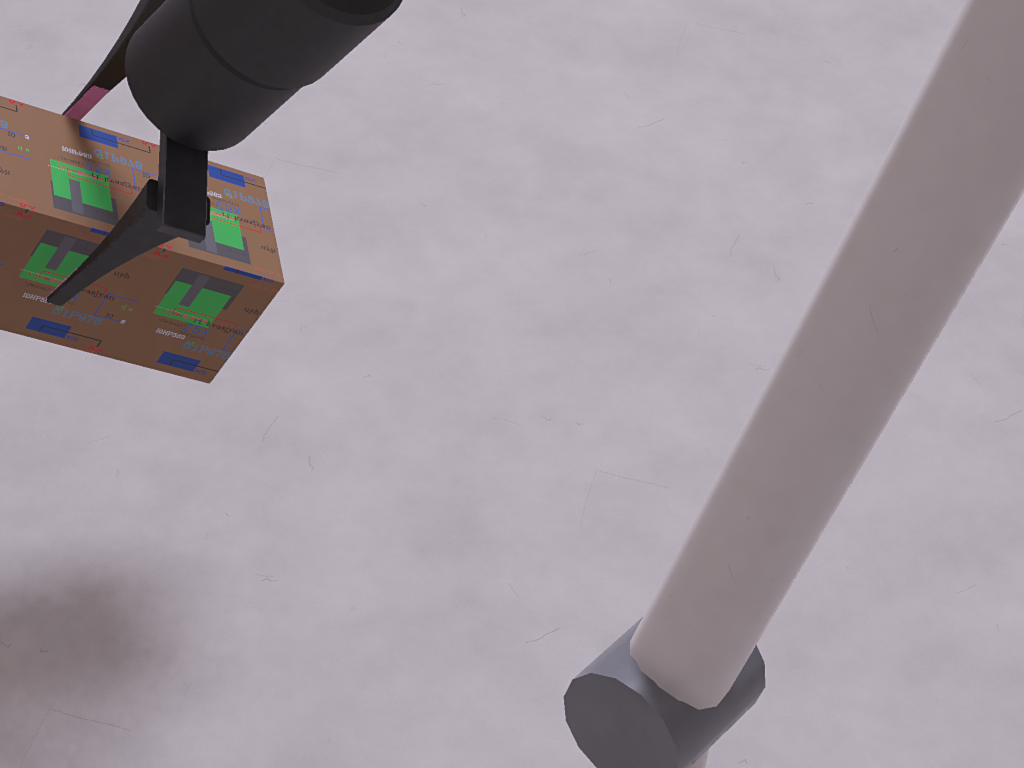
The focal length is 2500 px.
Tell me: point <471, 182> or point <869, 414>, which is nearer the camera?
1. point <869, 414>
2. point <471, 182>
1. point <869, 414>
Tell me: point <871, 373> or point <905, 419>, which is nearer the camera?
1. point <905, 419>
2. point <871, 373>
2. point <871, 373>
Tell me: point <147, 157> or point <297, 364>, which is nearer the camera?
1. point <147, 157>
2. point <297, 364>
1. point <147, 157>
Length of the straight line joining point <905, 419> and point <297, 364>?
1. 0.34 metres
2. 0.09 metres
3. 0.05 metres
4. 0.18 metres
1. 0.34 metres
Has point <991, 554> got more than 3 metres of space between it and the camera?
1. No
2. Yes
1. No
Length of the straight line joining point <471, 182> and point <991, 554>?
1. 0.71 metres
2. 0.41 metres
2. 0.41 metres
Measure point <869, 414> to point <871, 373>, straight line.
0.02 metres
